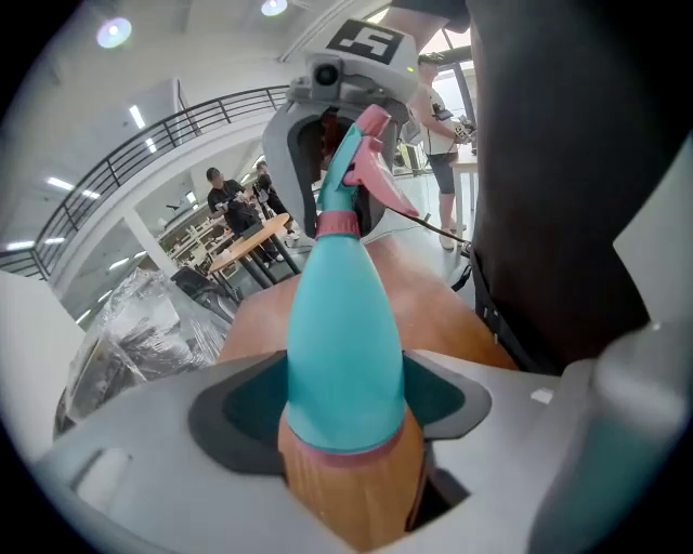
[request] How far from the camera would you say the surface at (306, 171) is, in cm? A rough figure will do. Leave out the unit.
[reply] 9
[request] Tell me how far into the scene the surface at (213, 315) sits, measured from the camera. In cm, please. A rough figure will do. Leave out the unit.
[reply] 74
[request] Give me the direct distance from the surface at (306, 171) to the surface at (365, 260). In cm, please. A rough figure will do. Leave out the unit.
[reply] 7
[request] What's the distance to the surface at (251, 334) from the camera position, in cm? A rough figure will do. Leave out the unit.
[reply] 39
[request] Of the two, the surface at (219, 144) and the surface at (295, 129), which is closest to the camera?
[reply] surface at (295, 129)
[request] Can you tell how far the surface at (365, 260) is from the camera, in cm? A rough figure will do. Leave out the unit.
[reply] 10
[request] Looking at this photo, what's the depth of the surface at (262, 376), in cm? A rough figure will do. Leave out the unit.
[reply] 7
